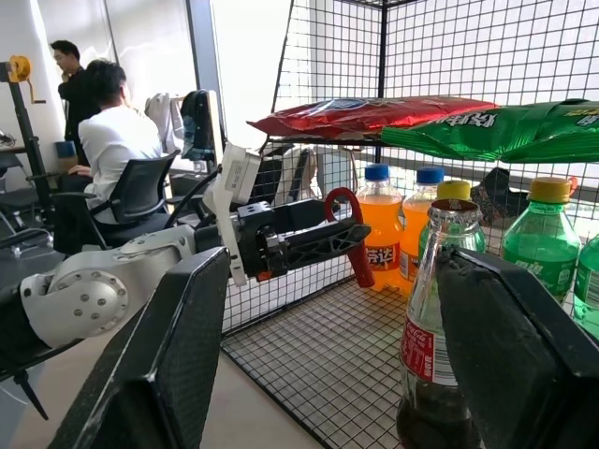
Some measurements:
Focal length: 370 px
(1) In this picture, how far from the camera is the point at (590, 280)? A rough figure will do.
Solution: 11 in
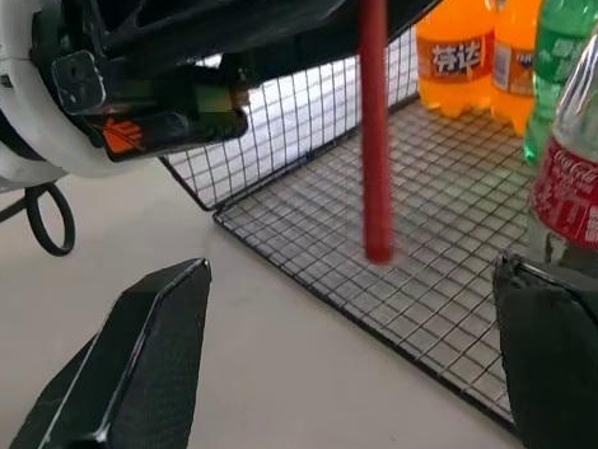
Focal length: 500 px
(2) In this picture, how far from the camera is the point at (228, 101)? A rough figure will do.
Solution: 6 in
